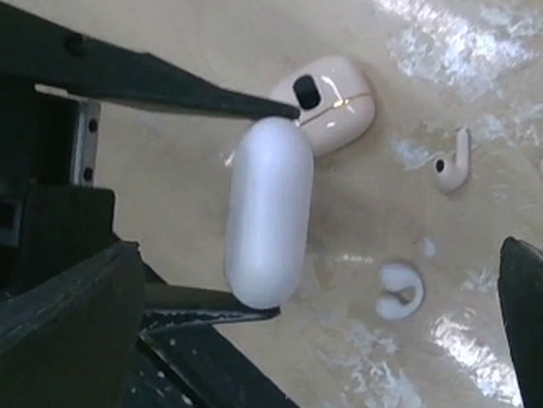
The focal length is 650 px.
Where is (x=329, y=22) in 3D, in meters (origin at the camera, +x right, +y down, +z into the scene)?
(0.031, -0.097, 0.343)

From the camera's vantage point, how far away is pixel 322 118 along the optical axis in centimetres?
31.7

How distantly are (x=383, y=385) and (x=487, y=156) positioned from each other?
0.406 ft

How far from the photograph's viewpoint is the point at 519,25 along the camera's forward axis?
0.978ft

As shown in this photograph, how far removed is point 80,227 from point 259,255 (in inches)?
3.20

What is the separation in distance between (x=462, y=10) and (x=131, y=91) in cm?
17.8

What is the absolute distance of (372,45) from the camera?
33.1cm

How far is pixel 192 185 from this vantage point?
14.86 inches

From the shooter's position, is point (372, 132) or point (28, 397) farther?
point (372, 132)

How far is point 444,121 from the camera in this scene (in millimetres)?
313

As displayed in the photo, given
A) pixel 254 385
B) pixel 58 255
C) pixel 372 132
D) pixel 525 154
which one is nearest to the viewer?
pixel 58 255

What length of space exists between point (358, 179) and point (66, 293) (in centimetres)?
23.7

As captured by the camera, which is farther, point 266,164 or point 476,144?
point 476,144

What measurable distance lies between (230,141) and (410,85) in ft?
0.349

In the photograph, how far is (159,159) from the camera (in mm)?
389

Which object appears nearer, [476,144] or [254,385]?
[476,144]

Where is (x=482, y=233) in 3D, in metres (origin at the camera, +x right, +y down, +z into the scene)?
(0.101, 0.014, 0.303)

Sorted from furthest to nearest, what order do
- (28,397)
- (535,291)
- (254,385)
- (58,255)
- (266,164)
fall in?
1. (254,385)
2. (58,255)
3. (266,164)
4. (535,291)
5. (28,397)

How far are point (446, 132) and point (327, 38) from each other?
8.3 centimetres

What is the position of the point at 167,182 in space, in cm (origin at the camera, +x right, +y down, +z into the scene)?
(-6.0, -1.3, 38.5)

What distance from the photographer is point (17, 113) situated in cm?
22.5

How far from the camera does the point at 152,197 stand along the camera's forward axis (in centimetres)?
39.0

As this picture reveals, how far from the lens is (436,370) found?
0.310 m
